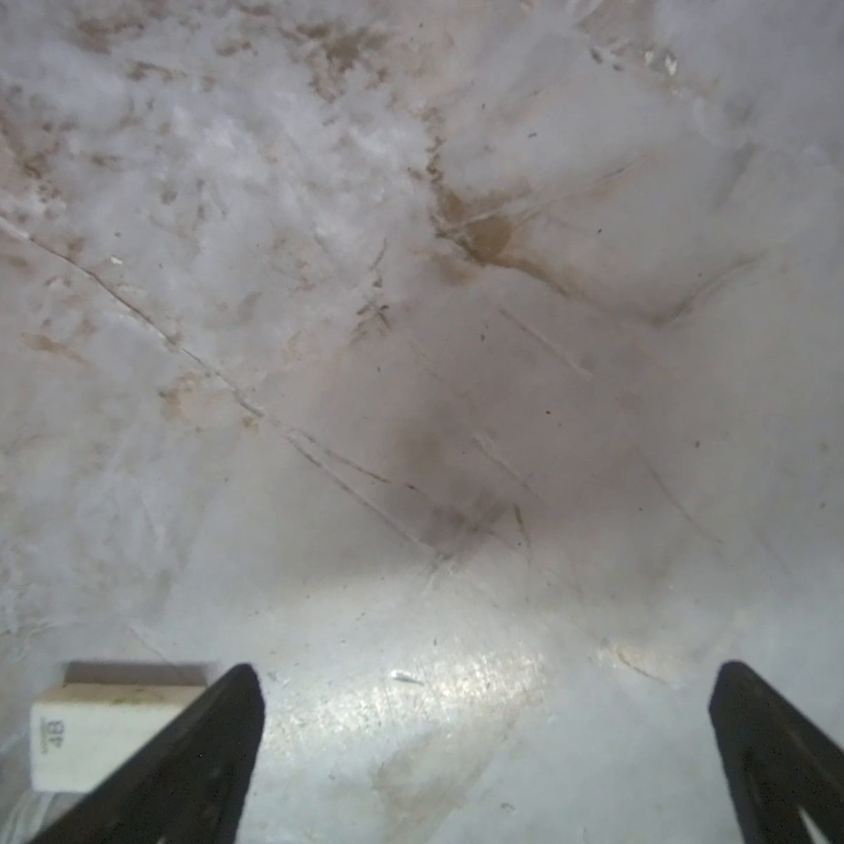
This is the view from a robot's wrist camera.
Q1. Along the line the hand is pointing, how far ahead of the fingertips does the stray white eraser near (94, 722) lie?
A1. 0.017 meters in the pointing direction.

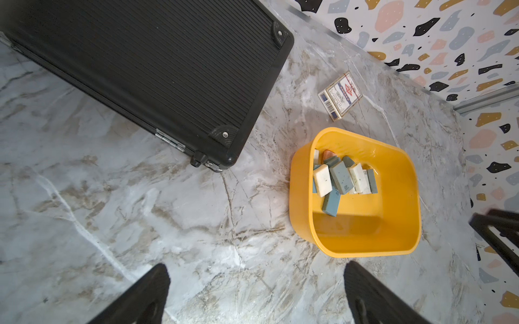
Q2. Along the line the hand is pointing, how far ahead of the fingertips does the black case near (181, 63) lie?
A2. 0.147 meters in the pointing direction.

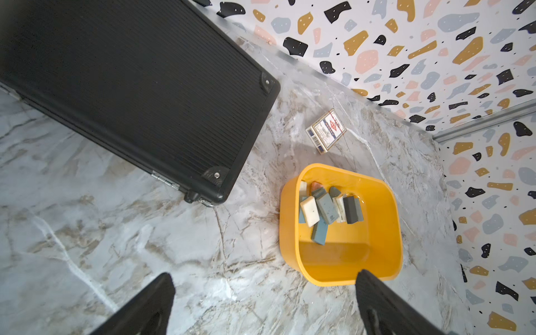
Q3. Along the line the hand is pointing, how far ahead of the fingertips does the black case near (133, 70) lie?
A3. 0.166 meters in the pointing direction.

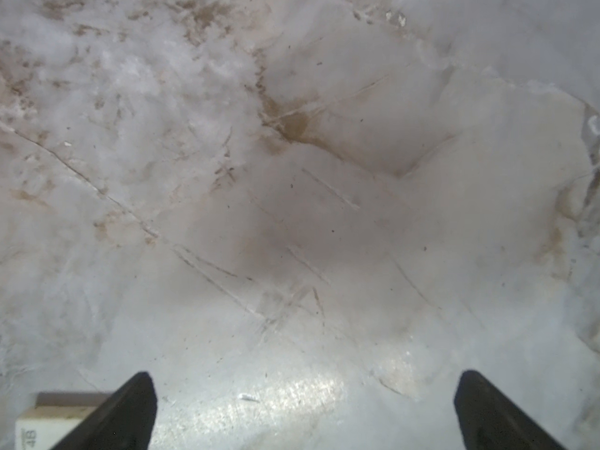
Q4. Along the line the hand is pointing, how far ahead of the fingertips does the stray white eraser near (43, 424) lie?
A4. 0.021 meters in the pointing direction.

